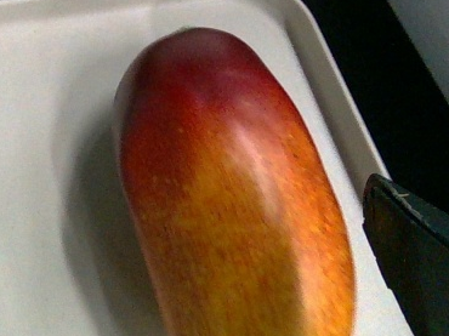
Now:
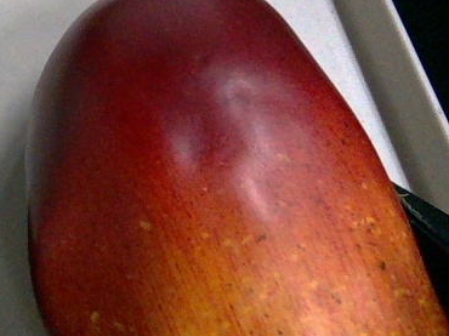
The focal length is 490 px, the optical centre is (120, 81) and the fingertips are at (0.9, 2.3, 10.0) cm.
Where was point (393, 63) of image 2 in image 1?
[334, 95]
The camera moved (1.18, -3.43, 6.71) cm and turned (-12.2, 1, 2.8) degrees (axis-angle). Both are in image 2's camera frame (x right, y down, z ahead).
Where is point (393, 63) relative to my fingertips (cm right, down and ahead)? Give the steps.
In image 1: (334, 95)
Lens distortion: small
With the camera's turn undone = (334, 95) rotated by (12.2, -1, -2.8) degrees = (326, -21)
Parallax in y = -21 − 63 = -84 px
Pixels from centre = -21 − 81 = -102 px
Depth = (focal length × move down − pixels from centre × move ahead) ÷ parallax = (490 × (-3.43) − (-102) × 6.71) ÷ (-84) = (-1680.7 − (-684.42)) ÷ (-84) = -996.28 ÷ (-84) = 11.9 cm
Right of the camera = (x − centre x) × depth ÷ focal length = (393 − 120) × 11.9 ÷ 490 = 6.6 cm
Down from the camera = (y − centre y) × depth ÷ focal length = (63 − 81) × 11.9 ÷ 490 = -0.4 cm
From the fingertips = (right, down, depth) − fingertips = (6.6, -0.4, 11.9) − (0.9, 2.3, 10.0) = (5.7, -2.7, 1.9) cm
Is that point where the fingertips would close? no
